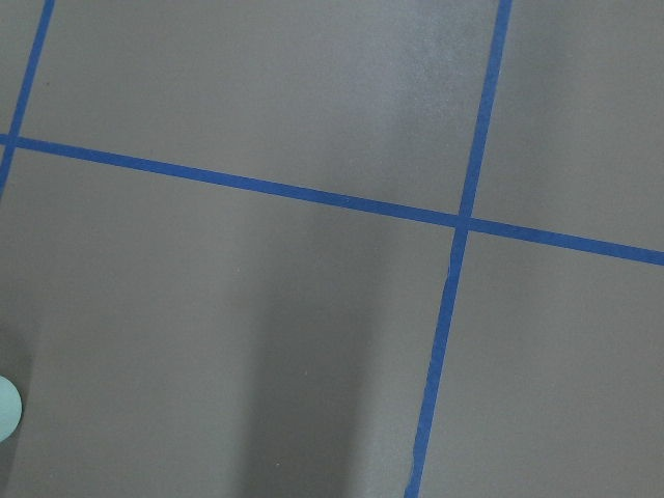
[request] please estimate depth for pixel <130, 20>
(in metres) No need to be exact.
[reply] 0.43 m
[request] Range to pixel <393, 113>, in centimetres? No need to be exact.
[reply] 40 cm
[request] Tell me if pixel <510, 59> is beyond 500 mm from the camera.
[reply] No
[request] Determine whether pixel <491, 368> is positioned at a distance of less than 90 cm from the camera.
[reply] Yes
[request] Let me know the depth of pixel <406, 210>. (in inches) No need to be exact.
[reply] 15 in
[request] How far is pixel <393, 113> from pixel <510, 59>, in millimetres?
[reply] 104 mm
